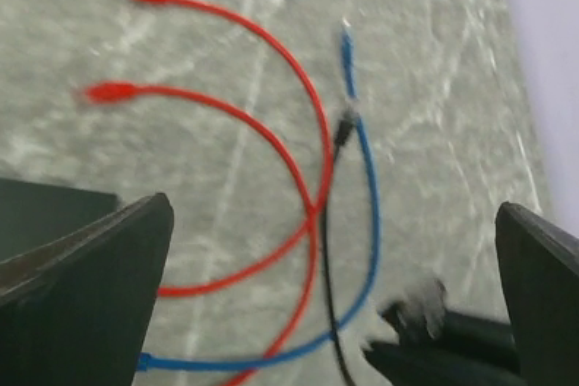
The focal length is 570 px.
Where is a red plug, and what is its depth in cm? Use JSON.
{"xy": [108, 91], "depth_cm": 40.2}
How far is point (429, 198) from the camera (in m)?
0.578
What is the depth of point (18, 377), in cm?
8.4
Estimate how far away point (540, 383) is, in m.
0.113
